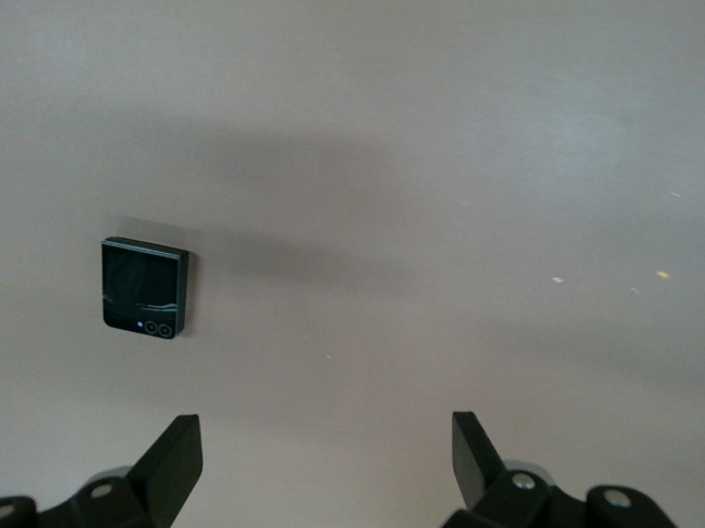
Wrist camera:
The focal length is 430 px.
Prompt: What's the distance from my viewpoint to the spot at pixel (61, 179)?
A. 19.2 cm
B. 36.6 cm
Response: B. 36.6 cm

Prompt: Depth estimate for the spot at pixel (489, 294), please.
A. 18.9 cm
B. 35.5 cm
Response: B. 35.5 cm

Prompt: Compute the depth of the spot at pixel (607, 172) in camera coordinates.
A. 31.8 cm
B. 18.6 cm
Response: A. 31.8 cm

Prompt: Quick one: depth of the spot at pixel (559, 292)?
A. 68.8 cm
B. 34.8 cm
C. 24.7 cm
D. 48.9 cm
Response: B. 34.8 cm

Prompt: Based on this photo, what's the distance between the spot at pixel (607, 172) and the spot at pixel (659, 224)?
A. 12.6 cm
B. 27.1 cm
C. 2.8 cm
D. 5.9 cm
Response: D. 5.9 cm

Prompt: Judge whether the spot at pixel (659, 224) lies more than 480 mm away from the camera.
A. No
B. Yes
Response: A. No

